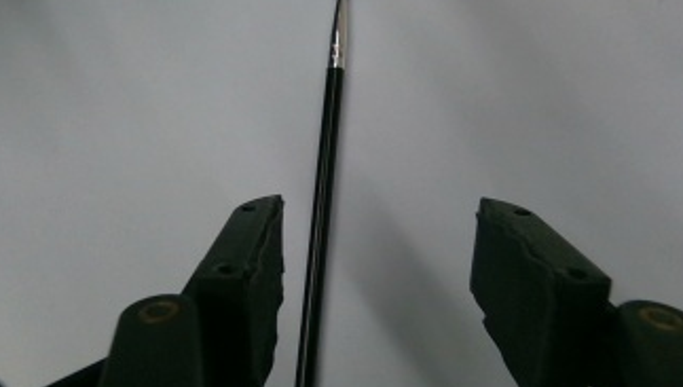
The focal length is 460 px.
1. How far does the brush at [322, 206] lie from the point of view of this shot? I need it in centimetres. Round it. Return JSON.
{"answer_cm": 15}
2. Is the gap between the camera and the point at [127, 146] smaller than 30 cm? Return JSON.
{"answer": true}
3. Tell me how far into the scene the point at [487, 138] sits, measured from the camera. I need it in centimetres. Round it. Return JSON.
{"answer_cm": 15}
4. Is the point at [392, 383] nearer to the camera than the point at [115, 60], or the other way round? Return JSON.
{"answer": "point at [392, 383]"}
